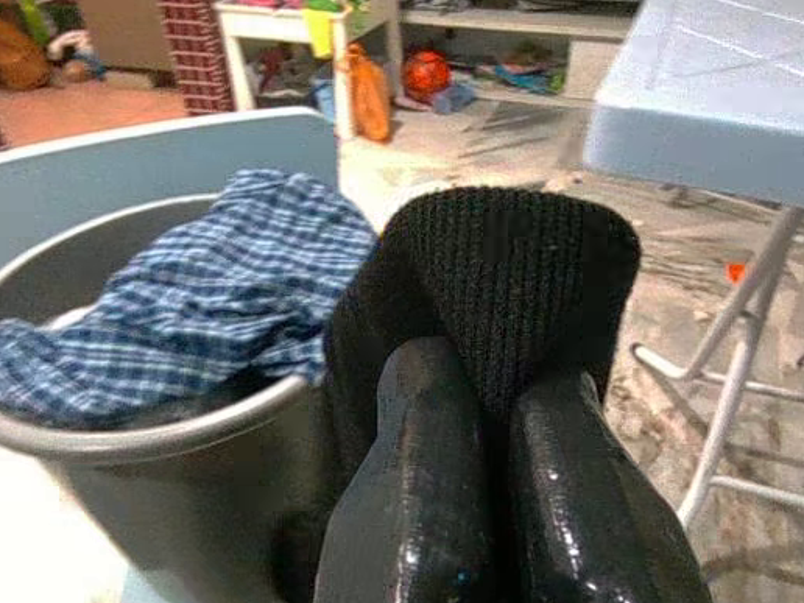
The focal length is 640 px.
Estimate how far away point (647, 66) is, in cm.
39.5
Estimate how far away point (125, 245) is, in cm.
54.7
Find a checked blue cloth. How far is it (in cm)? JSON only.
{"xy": [234, 290], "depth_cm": 43.7}
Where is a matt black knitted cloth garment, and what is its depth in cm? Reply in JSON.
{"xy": [521, 275], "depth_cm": 8.1}
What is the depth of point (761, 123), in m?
0.315
